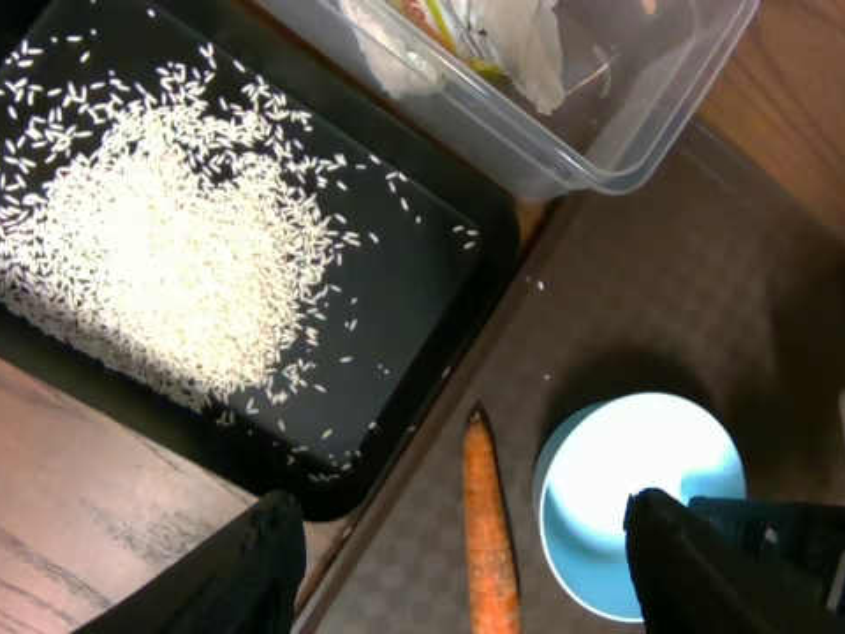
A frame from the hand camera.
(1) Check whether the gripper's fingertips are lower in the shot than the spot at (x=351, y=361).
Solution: yes
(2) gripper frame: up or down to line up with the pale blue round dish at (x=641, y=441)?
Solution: down
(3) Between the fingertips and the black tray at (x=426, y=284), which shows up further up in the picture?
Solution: the black tray at (x=426, y=284)
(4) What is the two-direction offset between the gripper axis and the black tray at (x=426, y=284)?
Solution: left by 1.9 cm, down by 5.3 cm
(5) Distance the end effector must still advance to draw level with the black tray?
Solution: 22.7 cm
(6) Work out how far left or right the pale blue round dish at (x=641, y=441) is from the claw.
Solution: right by 10.7 cm
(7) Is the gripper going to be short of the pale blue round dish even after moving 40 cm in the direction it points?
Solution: no
